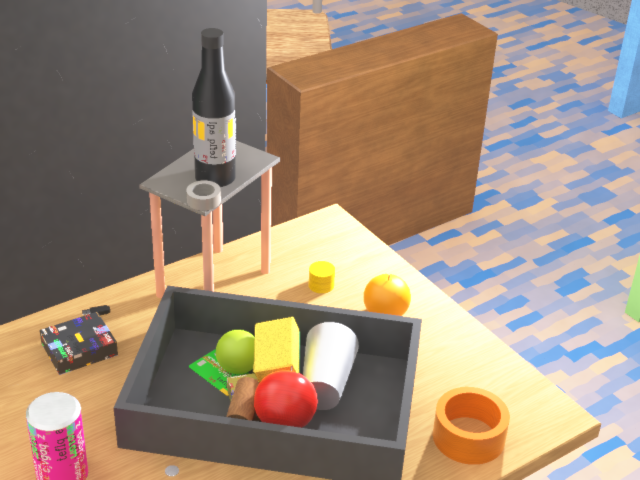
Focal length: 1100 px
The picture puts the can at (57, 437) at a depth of 1.34 meters.
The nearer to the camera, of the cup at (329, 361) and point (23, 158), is the cup at (329, 361).
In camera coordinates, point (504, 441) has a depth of 1.48 meters.
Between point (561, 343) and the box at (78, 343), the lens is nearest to the box at (78, 343).
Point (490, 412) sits 1.52 meters from the camera.
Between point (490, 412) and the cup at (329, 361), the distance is 0.23 meters.
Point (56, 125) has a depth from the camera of 1.84 meters.
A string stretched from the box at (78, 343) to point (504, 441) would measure 0.62 meters.
